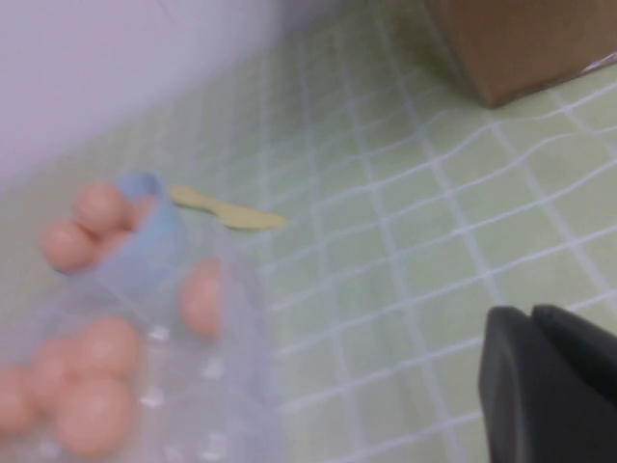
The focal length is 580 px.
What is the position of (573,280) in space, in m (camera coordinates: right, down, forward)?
(0.135, 0.021, 0.291)

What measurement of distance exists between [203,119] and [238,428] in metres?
0.455

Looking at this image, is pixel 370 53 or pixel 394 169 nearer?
pixel 394 169

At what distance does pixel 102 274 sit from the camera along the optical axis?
0.460 metres

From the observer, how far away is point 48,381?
41.3 centimetres

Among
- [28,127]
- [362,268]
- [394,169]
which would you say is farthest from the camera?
[28,127]

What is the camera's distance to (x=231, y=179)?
1.769 ft

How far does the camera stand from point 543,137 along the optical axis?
374mm

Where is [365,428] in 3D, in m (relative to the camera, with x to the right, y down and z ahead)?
(0.033, 0.096, 0.295)

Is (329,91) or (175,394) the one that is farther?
(329,91)

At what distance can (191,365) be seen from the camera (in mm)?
388

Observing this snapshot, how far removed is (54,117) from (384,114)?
1.735 ft

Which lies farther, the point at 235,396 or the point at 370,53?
the point at 370,53

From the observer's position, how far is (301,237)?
42.7cm

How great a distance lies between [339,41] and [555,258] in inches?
16.09

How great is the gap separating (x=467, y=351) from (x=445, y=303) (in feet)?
0.113

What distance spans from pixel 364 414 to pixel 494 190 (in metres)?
0.160

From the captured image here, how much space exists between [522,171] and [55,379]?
0.344m

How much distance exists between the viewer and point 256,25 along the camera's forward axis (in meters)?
0.716

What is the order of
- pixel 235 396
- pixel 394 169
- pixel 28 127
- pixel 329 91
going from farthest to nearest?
pixel 28 127
pixel 329 91
pixel 394 169
pixel 235 396

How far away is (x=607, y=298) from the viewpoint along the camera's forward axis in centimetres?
27.5

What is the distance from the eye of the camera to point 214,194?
1.764ft

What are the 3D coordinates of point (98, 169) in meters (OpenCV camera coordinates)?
(-0.255, -0.087, 0.741)
